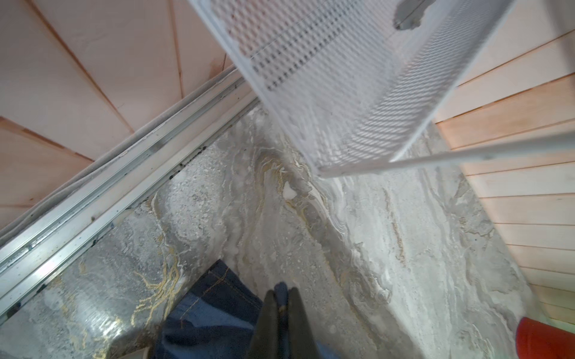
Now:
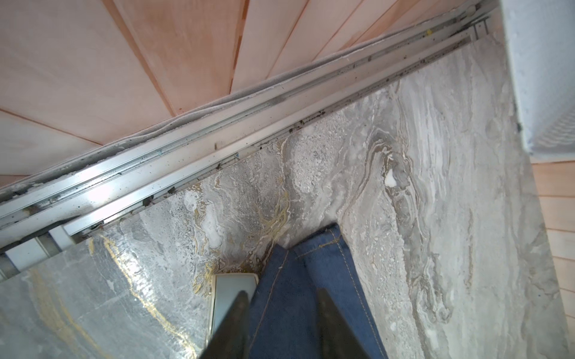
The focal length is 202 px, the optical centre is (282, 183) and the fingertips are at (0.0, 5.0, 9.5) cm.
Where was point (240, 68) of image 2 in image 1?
[74, 143]
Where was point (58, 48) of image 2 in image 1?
out of view
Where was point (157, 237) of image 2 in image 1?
[21, 353]
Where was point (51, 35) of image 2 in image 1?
out of view
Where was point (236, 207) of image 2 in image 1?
[113, 285]
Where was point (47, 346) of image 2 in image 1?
out of view
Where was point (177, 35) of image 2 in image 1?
out of view
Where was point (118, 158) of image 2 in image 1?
out of view
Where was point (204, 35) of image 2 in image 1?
out of view
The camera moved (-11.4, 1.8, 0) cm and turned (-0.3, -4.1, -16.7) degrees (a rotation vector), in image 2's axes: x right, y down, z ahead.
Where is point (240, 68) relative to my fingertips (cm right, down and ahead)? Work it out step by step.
Same point in image 1: (74, 143)
Lens distortion: small
Corrected for the turn = (74, 143) rotated by (0.3, 4.1, 16.7) degrees = (120, 92)
Shift in x = 120 - 240 = -120 px
Pixels from centre = 120 - 282 = -162 px
Depth = (focal length * move right - pixels from centre * move ahead) / shift = (202 * (-11.4) - (-162) * 0) / (-120) = (-2302.8 - 0) / (-120) = -2302.8 / (-120) = 19.2 cm
Right of the camera: about -4.0 cm
Down from the camera: about -10.3 cm
From the fingertips = (right, down, depth) - fingertips = (-4.0, -10.3, 19.2) - (0.0, 5.0, 9.5) = (-4.0, -15.3, 9.7) cm
If I closed now, would that point be between the fingertips? no
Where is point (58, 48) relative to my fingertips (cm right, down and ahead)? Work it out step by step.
Same point in image 1: out of view, so can't triangulate
Estimated depth: about 9.0 cm
Right of the camera: about -10.0 cm
Down from the camera: about -5.7 cm
From the fingertips = (right, down, depth) - fingertips = (-10.0, -5.7, 9.0) - (0.0, 5.0, 9.5) = (-10.0, -10.7, -0.5) cm
If I closed now, would that point be between the fingertips? no
